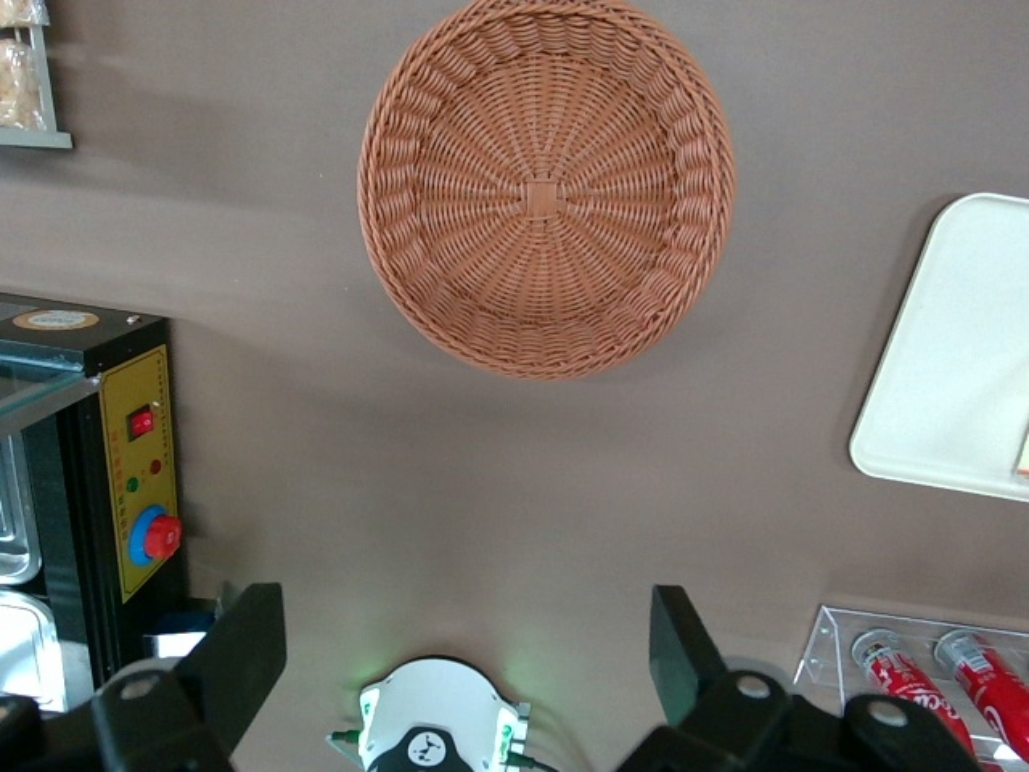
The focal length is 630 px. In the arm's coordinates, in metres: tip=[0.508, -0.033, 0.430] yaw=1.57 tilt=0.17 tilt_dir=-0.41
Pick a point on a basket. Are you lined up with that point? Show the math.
Basket: pixel (549, 185)
Going straight down, the gripper lands at: (534, 304)
Offset right in the picture ≈ 0.013 m
Offset up in the picture ≈ 0.100 m
Picture right, in the arm's axes = (cos(yaw), sin(yaw)) = (cos(1.57), sin(1.57)) = (0.001, 1.000)
Picture up, in the arm's axes = (-sin(yaw), cos(yaw)) = (-1.000, 0.001)
Move = offset right * picture right + offset up * picture up = 0.013 * (0.001, 1.000) + 0.100 * (-1.000, 0.001) = (-0.100, 0.013) m
Goal = tip + move = (0.508, -0.033) + (-0.100, 0.013) = (0.408, -0.020) m
Length of the move = sqrt((-0.100)^2 + 0.013^2) = 0.101 m
Lined up (within 0.02 m)? 0.101 >= 0.02, so no
